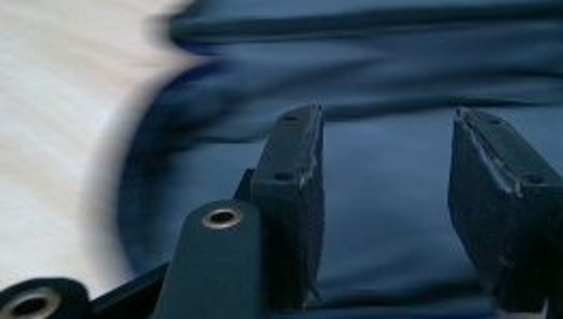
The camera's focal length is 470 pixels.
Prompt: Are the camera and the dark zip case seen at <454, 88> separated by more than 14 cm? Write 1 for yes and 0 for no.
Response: 1

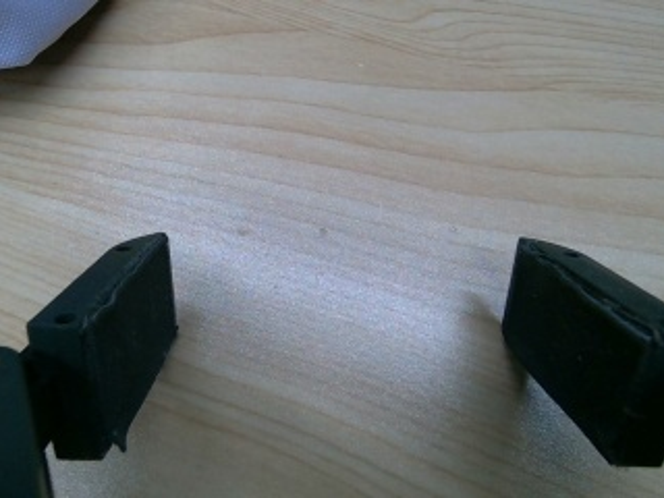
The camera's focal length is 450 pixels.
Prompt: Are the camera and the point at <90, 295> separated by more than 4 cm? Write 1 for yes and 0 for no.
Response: 1

